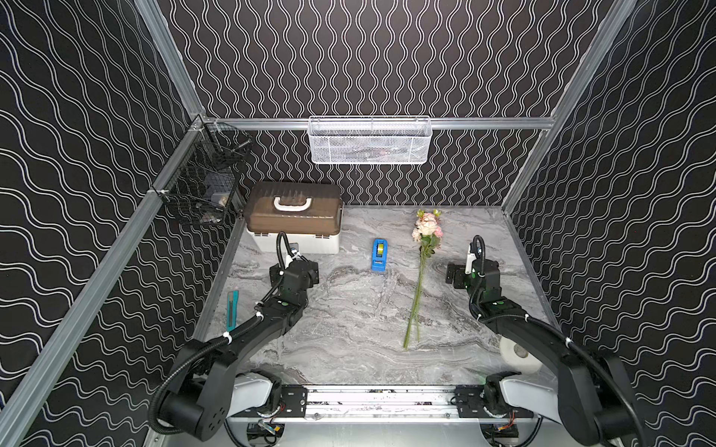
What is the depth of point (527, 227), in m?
1.122
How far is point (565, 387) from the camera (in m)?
0.442
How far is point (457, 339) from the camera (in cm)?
86.7
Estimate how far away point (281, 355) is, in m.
0.838
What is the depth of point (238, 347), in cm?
48.0
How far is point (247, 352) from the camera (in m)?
0.504
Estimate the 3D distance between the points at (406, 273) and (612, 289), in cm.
56.8
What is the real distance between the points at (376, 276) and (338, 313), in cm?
19.2
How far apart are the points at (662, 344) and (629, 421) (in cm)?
31.5
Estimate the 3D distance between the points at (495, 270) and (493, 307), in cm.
8.6
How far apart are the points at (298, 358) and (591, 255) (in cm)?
90.6
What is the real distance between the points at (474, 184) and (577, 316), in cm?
59.7
